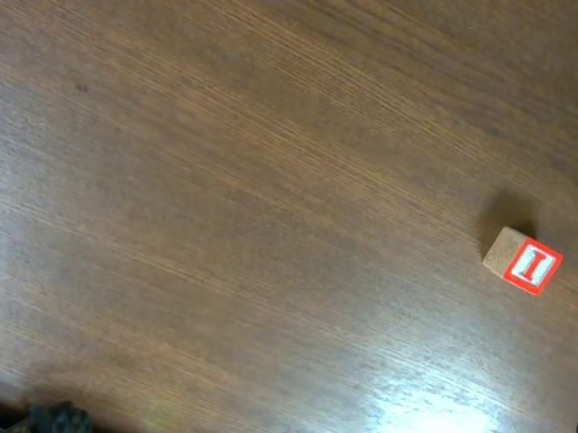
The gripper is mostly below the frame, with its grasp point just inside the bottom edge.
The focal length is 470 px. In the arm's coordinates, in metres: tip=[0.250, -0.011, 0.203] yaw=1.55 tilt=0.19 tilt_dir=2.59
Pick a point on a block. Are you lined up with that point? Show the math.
Block: pixel (522, 259)
Where the gripper would land: (286, 216)
Error right in the picture ~ 0.147 m
Error up in the picture ~ -0.023 m
Picture right, in the arm's axes = (cos(yaw), sin(yaw)) = (cos(1.55), sin(1.55)) = (0.021, 1.000)
Picture up, in the arm's axes = (-sin(yaw), cos(yaw)) = (-1.000, 0.021)
Move = error right * picture right + error up * picture up = 0.147 * (0.021, 1.000) + (-0.023) * (-1.000, 0.021) = (0.026, 0.147) m
Target = tip + move = (0.250, -0.011) + (0.026, 0.147) = (0.276, 0.136) m
Length of the move = sqrt(0.026**2 + 0.147**2) = 0.149 m
Lined up (within 0.02 m)? 0.149 >= 0.02, so no
